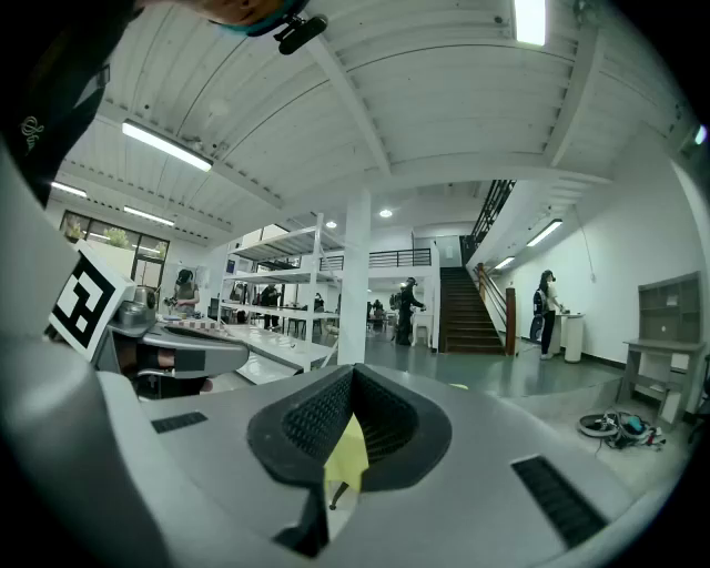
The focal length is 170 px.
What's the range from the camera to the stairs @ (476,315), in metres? Around 3.67 m
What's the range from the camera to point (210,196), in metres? Around 2.41 m
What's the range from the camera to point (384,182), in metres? Around 1.93 m
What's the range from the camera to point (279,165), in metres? Around 1.96 m
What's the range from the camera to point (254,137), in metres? Around 1.42 m
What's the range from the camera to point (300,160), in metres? Around 1.89 m
